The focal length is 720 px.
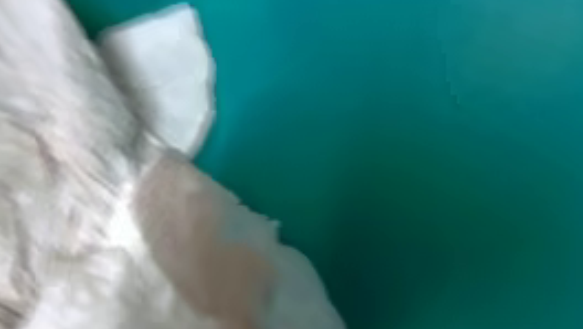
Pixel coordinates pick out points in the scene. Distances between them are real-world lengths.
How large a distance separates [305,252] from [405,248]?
0.060 ft

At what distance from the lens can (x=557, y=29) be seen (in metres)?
0.12

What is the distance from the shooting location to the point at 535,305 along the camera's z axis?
0.12 meters

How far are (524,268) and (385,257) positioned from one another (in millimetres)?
24

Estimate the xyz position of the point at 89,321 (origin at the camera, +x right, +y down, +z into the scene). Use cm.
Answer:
(-3.2, 2.5, 11.4)

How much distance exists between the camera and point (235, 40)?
13.4 centimetres

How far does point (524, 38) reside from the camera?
0.395 ft

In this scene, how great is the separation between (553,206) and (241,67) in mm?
60

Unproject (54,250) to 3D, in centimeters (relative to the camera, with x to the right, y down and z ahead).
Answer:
(-4.1, 1.5, 12.5)

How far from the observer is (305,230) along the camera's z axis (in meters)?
0.13

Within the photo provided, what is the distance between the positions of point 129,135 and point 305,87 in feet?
0.11

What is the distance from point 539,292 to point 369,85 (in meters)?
0.05

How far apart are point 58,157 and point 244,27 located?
4.0 centimetres

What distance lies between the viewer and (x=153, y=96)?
13.6 centimetres

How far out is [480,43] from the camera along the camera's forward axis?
12.2 centimetres

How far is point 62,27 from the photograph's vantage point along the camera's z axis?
123mm

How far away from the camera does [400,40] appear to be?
12.6cm

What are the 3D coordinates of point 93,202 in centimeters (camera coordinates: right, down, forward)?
(-3.3, 0.7, 12.3)
